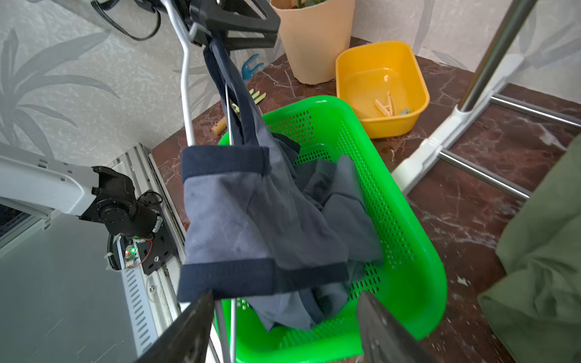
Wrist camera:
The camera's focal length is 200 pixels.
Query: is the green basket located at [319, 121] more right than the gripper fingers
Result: yes
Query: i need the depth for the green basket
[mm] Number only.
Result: 422
